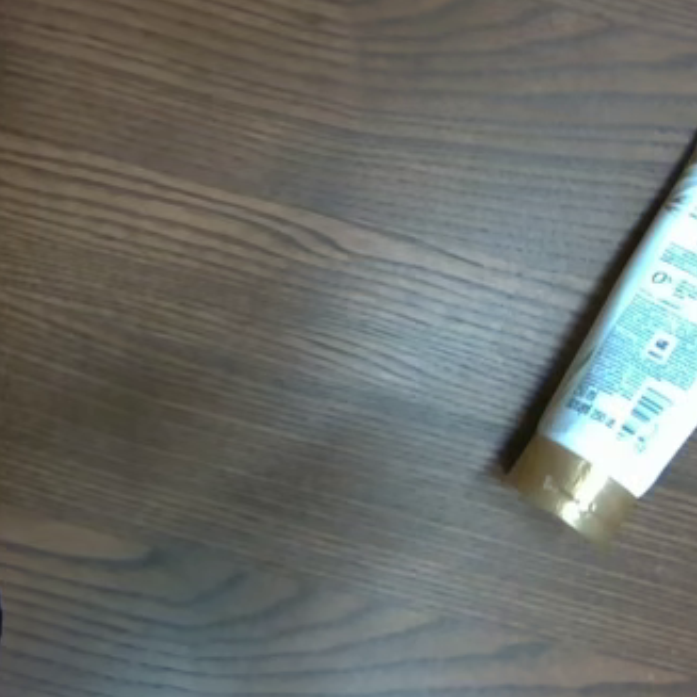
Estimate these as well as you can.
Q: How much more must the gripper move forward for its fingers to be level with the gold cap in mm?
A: 154 mm more.
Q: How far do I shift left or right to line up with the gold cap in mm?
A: 83 mm right or so.
